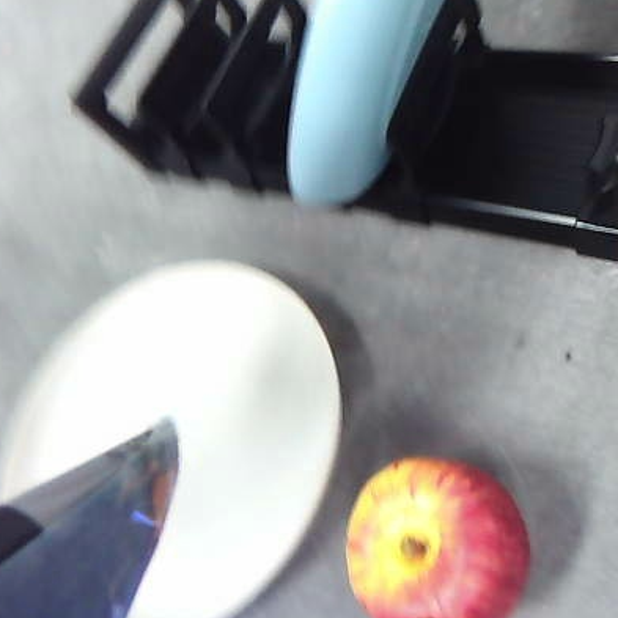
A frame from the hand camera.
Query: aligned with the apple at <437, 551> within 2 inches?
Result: Nope
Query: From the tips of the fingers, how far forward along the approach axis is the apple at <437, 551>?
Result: Roughly 3.7 inches
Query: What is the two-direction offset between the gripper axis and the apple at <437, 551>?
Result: Right by 0.3 inches, down by 4.1 inches
